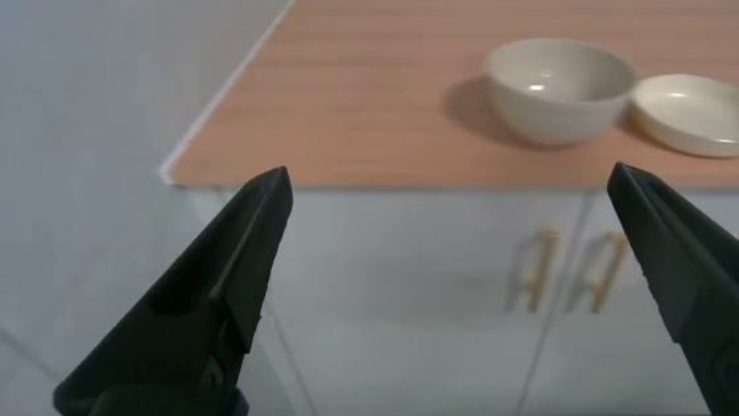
Input: Could a parallel gripper set to 30 cm close around the bowl? Reply YES or NO.
Output: YES
